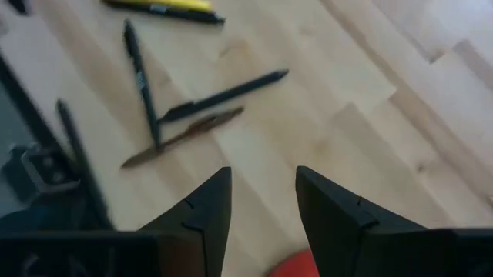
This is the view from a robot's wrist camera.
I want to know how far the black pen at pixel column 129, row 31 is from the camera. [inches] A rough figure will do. 11 in
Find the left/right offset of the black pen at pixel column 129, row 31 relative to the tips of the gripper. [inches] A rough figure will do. left: 6 in
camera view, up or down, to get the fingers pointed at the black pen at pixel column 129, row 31 up
